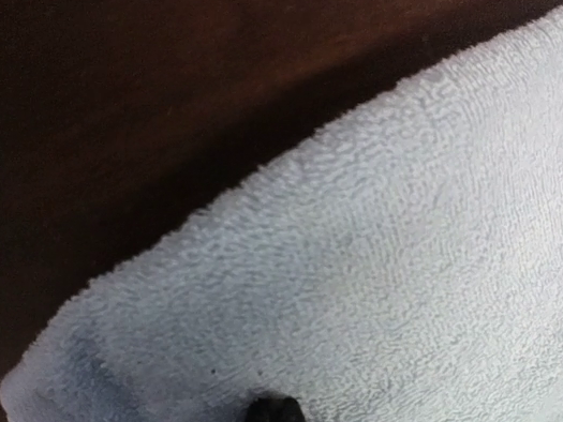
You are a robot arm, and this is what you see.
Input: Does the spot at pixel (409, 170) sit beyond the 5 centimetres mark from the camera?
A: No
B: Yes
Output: B
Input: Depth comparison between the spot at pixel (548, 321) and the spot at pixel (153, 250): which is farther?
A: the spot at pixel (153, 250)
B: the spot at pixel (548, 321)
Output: B
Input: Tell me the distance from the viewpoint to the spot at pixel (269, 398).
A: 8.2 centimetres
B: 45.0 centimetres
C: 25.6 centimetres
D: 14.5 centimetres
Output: A
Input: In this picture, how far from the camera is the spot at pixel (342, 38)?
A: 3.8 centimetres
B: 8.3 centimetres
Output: B
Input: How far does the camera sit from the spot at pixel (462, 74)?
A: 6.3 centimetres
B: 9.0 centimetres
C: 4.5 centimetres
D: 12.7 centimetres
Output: B
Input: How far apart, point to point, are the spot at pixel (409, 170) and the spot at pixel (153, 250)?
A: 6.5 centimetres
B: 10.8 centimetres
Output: A
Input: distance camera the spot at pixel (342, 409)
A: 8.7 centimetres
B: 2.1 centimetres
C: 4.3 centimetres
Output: A
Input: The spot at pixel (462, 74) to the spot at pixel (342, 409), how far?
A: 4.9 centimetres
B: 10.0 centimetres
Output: B
